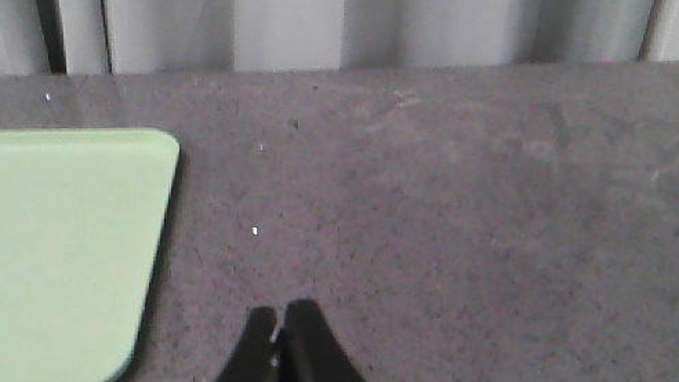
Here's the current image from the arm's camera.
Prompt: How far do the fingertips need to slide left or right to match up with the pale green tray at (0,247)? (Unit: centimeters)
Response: Left by 18.8 cm

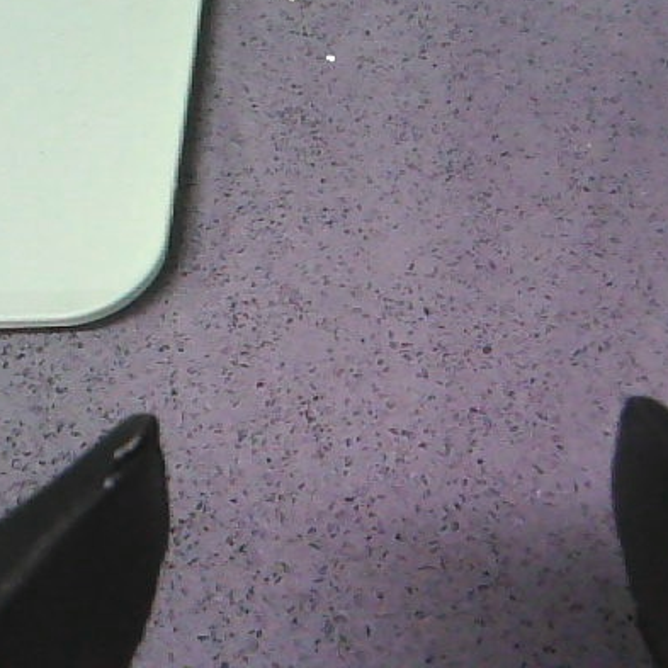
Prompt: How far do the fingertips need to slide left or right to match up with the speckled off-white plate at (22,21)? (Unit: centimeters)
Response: Left by 18.0 cm

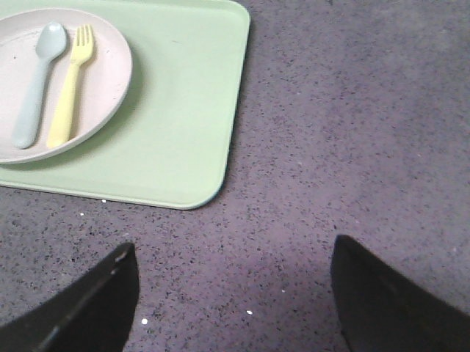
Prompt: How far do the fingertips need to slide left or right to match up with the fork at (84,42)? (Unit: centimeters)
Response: Left by 16.9 cm

